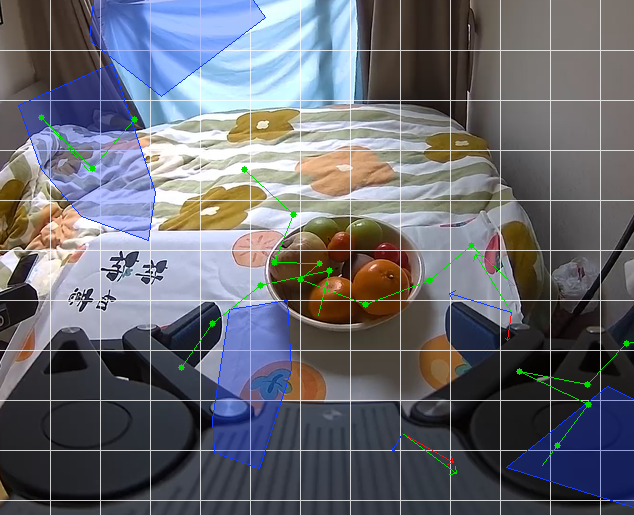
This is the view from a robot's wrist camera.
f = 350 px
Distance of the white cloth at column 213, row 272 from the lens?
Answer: About 49.4 centimeters.
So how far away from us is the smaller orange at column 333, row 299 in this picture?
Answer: About 38.2 centimeters.
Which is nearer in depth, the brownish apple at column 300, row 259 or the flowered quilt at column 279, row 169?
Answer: The brownish apple.
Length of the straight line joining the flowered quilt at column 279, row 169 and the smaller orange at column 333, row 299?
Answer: About 74.7 centimeters.
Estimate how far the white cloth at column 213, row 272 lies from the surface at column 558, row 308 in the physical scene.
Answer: About 82.1 centimeters.
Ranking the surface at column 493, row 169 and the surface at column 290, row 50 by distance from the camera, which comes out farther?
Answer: The surface at column 290, row 50.
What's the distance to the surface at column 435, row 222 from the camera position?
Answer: About 80.8 centimeters.
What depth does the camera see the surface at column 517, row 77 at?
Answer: About 94.9 centimeters.
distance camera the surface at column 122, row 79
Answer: About 150.0 centimeters.
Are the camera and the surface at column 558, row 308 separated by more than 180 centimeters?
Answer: Nope.
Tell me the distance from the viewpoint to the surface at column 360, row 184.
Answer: About 96.6 centimeters.
